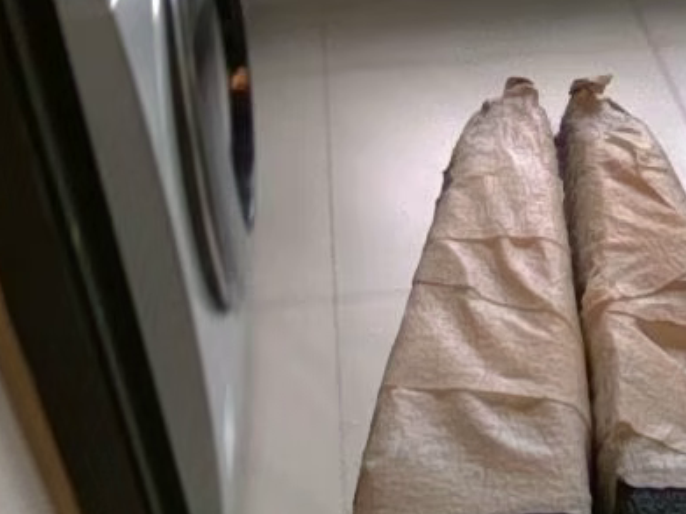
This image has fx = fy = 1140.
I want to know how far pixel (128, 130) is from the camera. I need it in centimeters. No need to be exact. ~84 centimeters.
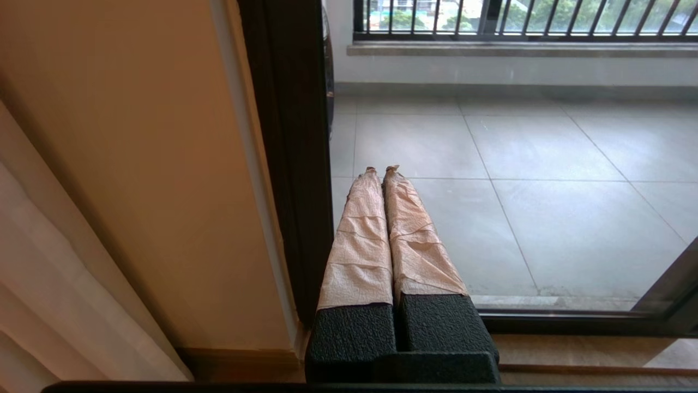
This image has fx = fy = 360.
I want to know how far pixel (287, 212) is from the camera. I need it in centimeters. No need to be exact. ~61 centimeters.
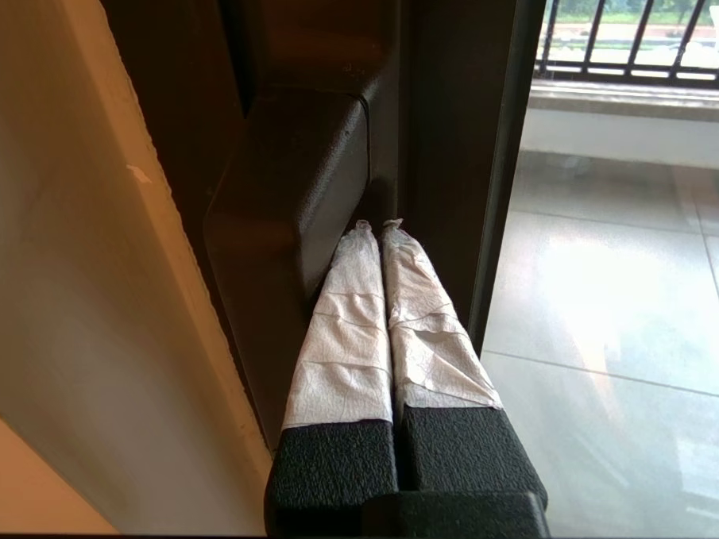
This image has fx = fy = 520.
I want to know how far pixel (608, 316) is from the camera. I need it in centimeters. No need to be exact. ~140 centimeters.
